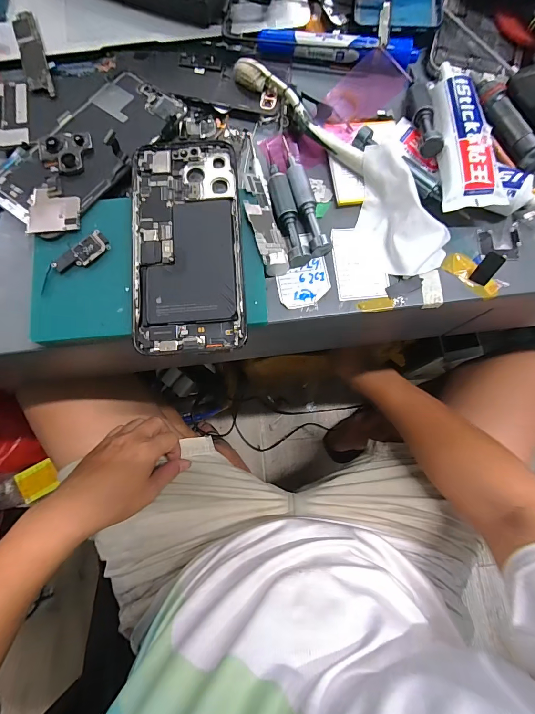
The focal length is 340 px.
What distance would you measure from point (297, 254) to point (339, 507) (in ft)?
1.124

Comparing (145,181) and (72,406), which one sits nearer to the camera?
(145,181)

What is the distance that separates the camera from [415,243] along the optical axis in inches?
10.07

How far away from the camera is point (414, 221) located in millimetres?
251

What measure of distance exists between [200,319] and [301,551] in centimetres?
26.5

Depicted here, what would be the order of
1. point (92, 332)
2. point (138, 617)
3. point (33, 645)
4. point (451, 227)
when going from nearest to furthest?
1. point (92, 332)
2. point (451, 227)
3. point (138, 617)
4. point (33, 645)

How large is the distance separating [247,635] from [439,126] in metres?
0.426

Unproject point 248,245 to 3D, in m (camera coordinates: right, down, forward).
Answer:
(-0.014, -0.081, 0.248)

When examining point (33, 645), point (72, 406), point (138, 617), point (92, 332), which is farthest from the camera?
point (33, 645)

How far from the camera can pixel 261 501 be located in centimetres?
45.7

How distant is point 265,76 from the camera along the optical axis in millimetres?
283

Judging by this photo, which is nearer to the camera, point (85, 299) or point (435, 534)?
point (85, 299)

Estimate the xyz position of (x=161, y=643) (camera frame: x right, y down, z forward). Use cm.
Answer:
(-8.8, 23.7, 28.4)

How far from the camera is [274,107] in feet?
0.946

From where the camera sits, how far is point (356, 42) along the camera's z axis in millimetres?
288

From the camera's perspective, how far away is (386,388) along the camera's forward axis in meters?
0.473

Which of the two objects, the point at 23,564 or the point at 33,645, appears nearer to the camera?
the point at 23,564

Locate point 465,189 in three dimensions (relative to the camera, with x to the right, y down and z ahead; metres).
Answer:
(0.145, -0.123, 0.251)

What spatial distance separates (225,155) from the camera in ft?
0.854

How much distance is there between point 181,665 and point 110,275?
0.288 metres

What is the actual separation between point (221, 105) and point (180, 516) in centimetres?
43.9

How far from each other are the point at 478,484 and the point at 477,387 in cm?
22.6

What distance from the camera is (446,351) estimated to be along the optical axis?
2.207 ft
